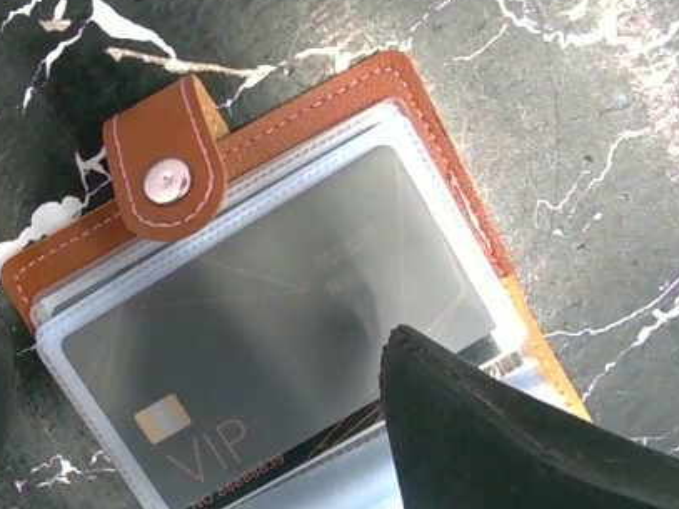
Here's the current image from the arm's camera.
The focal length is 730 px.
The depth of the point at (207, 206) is 0.13 m.
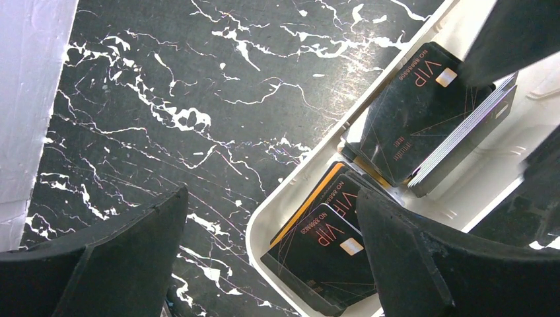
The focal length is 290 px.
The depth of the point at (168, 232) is 0.12 m.
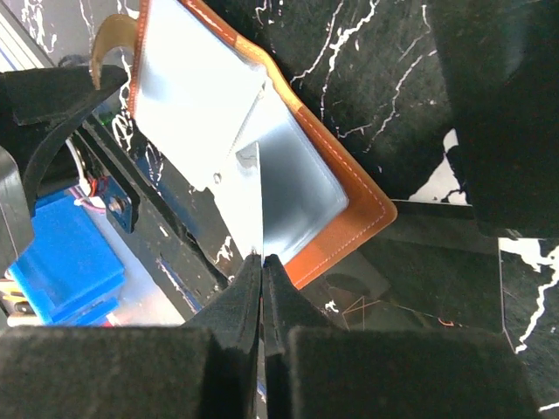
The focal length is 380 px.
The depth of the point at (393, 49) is 0.13 m.
